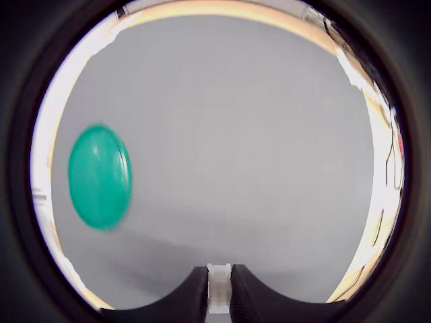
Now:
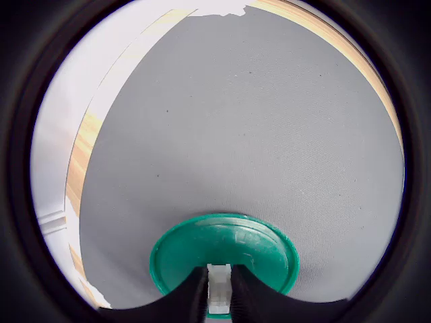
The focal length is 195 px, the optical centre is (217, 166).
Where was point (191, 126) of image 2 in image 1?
[82, 107]
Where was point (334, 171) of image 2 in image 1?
[140, 88]
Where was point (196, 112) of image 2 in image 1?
[84, 101]
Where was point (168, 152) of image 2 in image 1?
[75, 121]
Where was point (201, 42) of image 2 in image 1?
[91, 71]
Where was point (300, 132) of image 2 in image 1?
[118, 83]
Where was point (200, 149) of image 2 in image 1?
[83, 113]
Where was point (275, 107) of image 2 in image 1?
[109, 80]
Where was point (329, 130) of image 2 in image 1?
[137, 71]
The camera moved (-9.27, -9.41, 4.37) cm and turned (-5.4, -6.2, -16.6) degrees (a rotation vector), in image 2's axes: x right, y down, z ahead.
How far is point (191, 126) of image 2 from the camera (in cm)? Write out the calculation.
Match in image 1: (82, 107)
Lens distortion: too large to triangulate
Depth ≈ 9.4 cm
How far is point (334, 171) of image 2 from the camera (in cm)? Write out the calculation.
Match in image 1: (140, 88)
Lens distortion: too large to triangulate
Depth ≈ 8.7 cm
